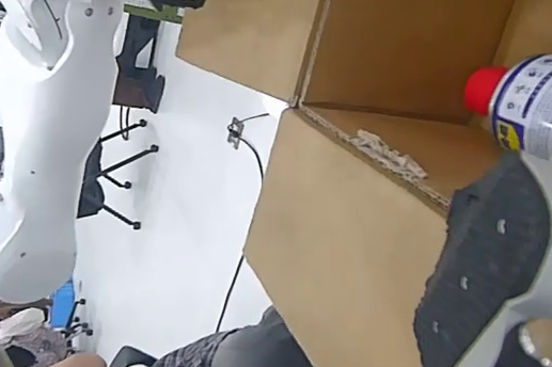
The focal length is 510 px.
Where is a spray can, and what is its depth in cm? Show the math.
Position in the image: (532, 93)
Endpoints: (495, 137), (551, 54)
Apparent size = √((551 − 495)² + (137 − 54)²) = 100 px
Actual size ≈ 5.6 cm
Depth = focal length × actual size ÷ apparent size = 510 × 5.6 ÷ 100 = 28.6 cm
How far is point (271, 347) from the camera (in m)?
0.932
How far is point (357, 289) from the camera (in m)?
0.260
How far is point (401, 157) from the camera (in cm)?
25.8
